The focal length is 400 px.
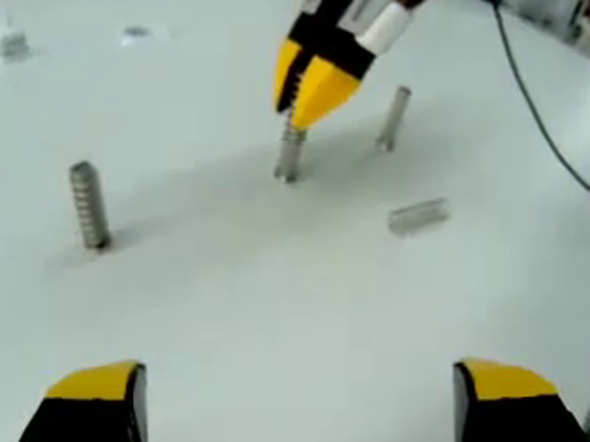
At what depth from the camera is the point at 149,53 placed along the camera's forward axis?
404mm

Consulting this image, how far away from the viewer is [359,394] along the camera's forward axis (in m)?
0.18

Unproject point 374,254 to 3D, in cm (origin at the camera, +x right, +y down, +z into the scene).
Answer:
(5.1, 2.2, 25.3)

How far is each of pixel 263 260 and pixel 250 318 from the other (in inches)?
1.60

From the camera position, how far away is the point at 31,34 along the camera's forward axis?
40.6 centimetres

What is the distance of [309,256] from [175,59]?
0.29 metres

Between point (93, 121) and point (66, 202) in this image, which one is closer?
point (66, 202)

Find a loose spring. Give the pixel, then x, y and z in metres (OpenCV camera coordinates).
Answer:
(418, 213), at (0.086, -0.004, 0.272)

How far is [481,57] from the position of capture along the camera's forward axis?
2.178 ft

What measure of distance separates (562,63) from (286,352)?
3.805ft

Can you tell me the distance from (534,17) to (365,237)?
2.75 meters

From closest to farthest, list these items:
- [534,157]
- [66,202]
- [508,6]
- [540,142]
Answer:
[66,202], [534,157], [540,142], [508,6]

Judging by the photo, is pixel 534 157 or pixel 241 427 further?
pixel 534 157

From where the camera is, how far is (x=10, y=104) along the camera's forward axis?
0.956 ft

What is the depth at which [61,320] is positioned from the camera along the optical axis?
17.7cm

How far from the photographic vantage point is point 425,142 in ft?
1.21

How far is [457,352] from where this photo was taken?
20.8cm

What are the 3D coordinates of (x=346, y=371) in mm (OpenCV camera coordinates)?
(26, 77, 192)
